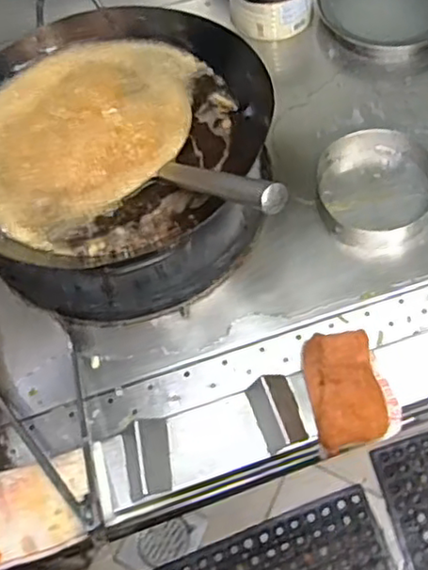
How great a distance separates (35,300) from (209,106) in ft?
1.19

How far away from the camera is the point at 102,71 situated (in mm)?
961

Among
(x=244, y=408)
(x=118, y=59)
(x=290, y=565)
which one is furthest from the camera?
(x=290, y=565)

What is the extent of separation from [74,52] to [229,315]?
46.2 cm

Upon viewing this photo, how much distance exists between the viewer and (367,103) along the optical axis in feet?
3.39

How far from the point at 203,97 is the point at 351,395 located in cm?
46.9

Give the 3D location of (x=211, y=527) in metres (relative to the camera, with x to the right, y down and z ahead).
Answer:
(0.002, 0.520, 1.505)

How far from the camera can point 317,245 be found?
0.94m

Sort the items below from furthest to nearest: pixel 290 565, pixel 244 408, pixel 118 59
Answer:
1. pixel 290 565
2. pixel 118 59
3. pixel 244 408

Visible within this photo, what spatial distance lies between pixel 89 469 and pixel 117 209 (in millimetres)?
316

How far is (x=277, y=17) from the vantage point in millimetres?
1110

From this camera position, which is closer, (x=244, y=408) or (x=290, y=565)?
(x=244, y=408)

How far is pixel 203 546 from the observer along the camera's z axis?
1.50 metres

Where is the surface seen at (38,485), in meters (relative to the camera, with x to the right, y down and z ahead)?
(-0.200, 0.228, 0.821)

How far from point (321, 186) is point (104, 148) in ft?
1.07

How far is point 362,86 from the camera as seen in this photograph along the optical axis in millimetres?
1061

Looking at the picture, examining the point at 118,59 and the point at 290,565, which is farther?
the point at 290,565

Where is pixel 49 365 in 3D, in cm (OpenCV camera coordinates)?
(-21.8, 10.2, 92.5)

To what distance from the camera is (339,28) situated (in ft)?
3.63

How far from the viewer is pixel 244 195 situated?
0.76 m

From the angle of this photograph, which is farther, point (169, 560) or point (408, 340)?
point (169, 560)

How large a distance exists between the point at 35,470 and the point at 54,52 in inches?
23.13

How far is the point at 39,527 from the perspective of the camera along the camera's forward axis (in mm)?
798
